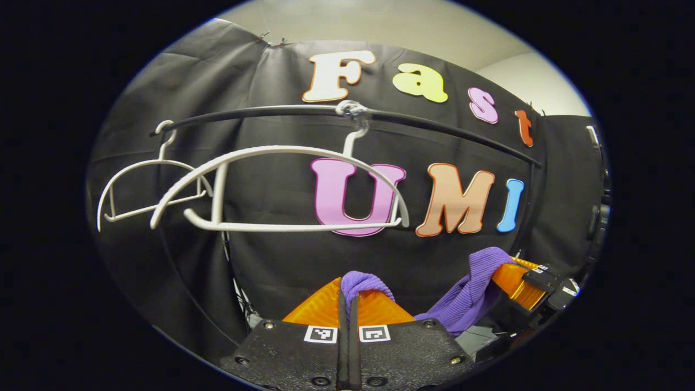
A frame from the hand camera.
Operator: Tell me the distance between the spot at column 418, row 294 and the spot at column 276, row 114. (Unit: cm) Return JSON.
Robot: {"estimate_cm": 80.6}
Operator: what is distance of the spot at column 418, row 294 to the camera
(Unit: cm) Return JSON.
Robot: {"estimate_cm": 58.2}
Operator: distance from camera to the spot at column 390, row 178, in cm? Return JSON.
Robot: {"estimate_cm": 54.6}
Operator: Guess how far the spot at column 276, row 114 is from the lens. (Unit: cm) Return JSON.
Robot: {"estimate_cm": 19.9}
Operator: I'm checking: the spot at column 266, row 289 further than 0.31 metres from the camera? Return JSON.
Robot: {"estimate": true}
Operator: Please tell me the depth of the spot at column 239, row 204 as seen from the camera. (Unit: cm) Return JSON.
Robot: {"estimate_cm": 56.9}
